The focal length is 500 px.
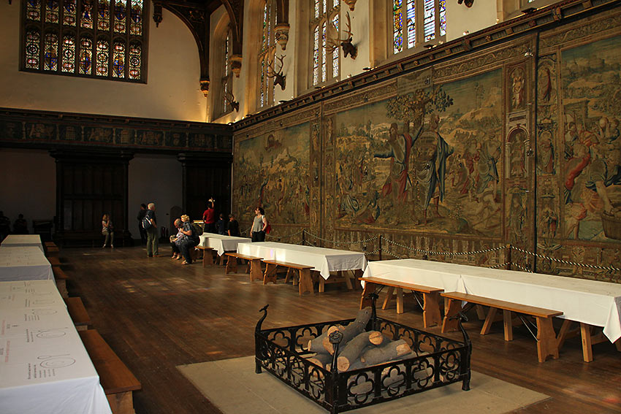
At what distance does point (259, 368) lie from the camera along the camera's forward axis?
4.45 meters

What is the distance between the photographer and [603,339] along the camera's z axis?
5.59 meters

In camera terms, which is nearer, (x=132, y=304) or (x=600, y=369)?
(x=600, y=369)

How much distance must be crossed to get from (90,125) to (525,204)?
651 inches

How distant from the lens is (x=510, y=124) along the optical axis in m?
8.57

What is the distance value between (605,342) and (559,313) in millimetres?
1290

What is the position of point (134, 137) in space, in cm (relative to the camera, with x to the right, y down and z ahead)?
(-704, -278, 1997)

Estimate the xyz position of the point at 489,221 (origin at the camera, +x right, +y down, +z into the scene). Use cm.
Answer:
(318, 26, 886)

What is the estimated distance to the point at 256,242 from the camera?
13.1 metres

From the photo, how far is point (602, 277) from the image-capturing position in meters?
7.04

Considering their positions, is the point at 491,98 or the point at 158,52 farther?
the point at 158,52

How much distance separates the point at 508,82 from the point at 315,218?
7.20 m

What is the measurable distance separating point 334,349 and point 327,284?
665cm

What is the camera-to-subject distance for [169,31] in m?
23.0

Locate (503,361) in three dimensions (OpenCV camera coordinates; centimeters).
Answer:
(195, 156, 503)

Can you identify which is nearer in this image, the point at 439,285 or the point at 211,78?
the point at 439,285

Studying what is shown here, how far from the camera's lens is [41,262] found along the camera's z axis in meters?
6.45

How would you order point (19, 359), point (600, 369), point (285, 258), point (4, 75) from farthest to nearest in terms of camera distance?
point (4, 75)
point (285, 258)
point (600, 369)
point (19, 359)

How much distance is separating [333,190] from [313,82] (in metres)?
4.03

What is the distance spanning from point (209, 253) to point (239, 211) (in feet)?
22.9

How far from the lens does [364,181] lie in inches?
484

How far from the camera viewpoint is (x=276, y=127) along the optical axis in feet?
56.5

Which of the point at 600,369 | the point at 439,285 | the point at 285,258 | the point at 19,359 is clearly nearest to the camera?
the point at 19,359
